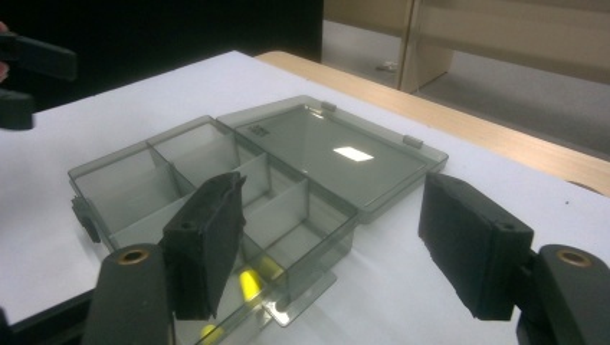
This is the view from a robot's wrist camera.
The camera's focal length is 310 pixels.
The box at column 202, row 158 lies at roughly 27.8 cm from the camera.
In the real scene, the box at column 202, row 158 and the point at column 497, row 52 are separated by 160.6 cm, point to point.
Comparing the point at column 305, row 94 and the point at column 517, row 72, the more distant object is the point at column 517, row 72.
